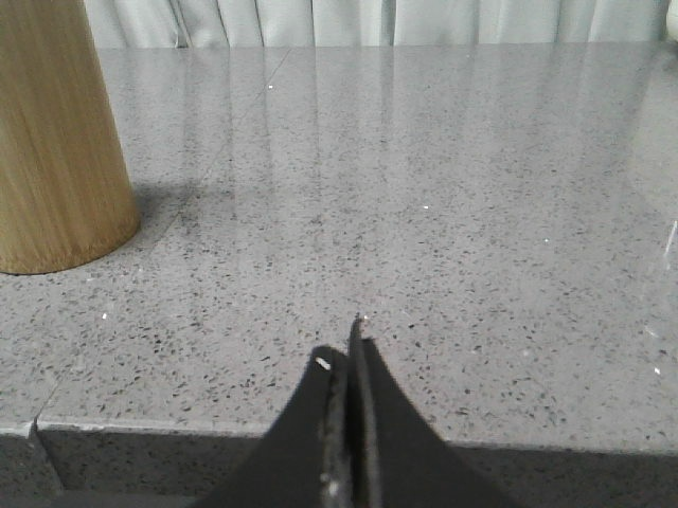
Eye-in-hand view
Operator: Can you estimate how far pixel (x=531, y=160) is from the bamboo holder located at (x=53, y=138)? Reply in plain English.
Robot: The bamboo holder located at (x=53, y=138) and pixel (x=531, y=160) sit about 0.297 m from each other.
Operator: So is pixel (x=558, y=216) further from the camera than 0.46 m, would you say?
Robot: no
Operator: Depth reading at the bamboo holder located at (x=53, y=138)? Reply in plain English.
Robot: In camera coordinates, the bamboo holder located at (x=53, y=138) has a depth of 0.235 m.
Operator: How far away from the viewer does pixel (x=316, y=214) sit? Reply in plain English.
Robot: The distance between the lens and pixel (x=316, y=214) is 0.310 m.
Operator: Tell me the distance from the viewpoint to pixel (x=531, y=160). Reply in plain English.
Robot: Pixel (x=531, y=160) sits 0.371 m from the camera.
